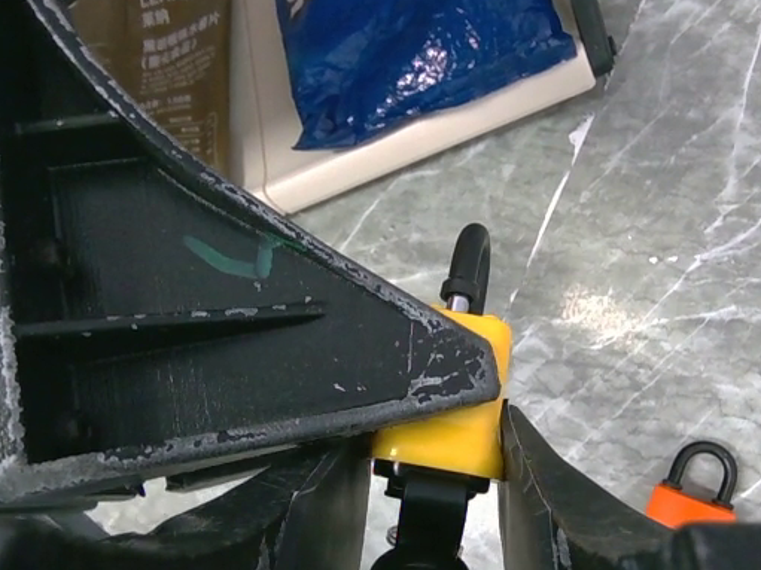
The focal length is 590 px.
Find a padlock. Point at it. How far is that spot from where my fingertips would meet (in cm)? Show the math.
Where the fingertips would meet: pixel (433, 416), depth ≈ 14.9 cm
Padlock: pixel (670, 506), depth ≈ 30.2 cm
Forward = object depth − fingertip depth = 30.2 − 14.9 = 15.3 cm
Right of the fingertips ≈ 11.7 cm
Down from the fingertips ≈ 6.6 cm
Total distance = √(forward² + right² + down²) = √(15.3² + 11.7² + 6.6²) = 20.4 cm
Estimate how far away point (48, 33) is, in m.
0.106
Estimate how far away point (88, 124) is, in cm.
10.2
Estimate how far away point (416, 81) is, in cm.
34.1
